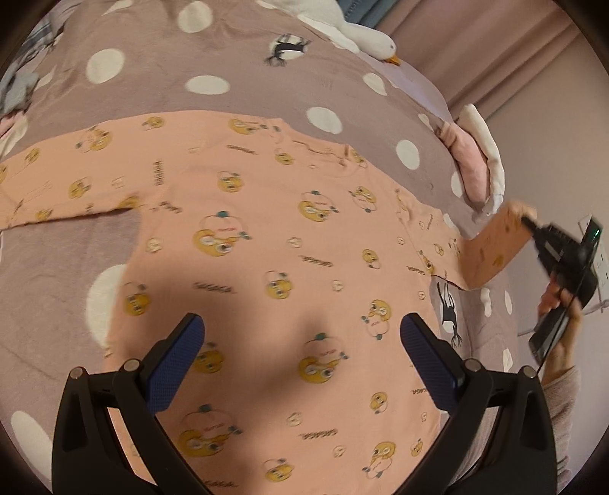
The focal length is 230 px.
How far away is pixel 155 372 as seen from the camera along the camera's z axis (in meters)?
0.06

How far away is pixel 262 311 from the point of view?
0.591 ft

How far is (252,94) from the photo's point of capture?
0.30 m

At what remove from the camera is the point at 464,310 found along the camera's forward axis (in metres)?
0.33

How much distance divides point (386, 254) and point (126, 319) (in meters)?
0.28

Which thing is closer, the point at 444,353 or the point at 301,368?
the point at 444,353

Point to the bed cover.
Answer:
[190,50]

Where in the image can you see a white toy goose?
[365, 34]

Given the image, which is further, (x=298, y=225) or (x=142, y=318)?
(x=298, y=225)

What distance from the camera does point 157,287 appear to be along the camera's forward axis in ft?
0.48

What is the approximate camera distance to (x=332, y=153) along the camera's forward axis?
310 mm

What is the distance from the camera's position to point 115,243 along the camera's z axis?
143mm

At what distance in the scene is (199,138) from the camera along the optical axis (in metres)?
0.22

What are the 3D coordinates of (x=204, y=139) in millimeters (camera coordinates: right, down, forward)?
(-111, -123, 225)

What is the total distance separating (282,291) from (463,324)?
0.32 metres

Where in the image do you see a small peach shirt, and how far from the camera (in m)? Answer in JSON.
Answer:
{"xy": [274, 243], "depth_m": 0.211}

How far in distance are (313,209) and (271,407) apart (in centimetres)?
19.8

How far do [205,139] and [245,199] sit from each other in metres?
0.09

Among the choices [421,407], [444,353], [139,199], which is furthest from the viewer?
[421,407]

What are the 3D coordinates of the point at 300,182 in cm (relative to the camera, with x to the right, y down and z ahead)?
(-0.4, -7.5, 26.0)
